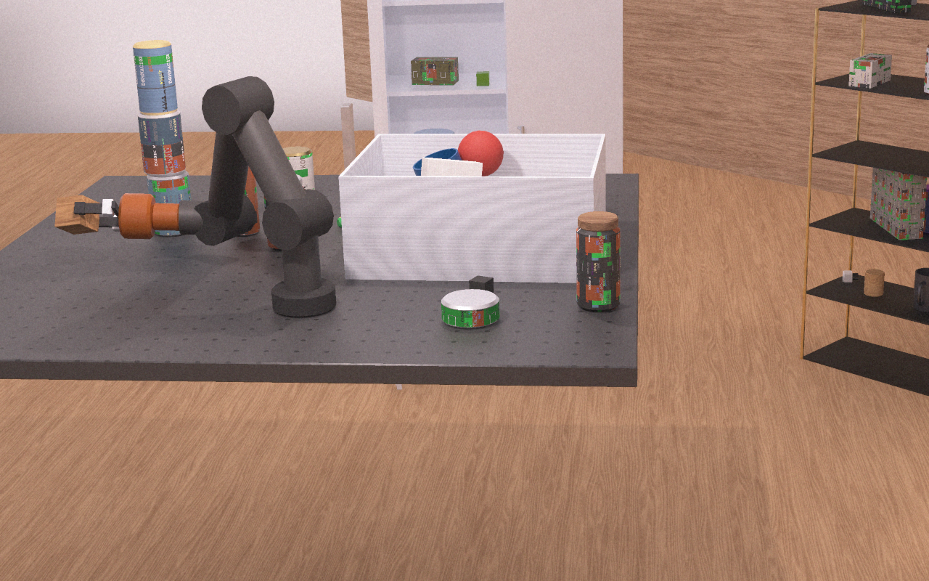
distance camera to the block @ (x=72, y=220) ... 2.36 m.
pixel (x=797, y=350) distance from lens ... 4.16 m.
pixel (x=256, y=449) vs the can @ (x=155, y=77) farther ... Pixel (x=256, y=449).
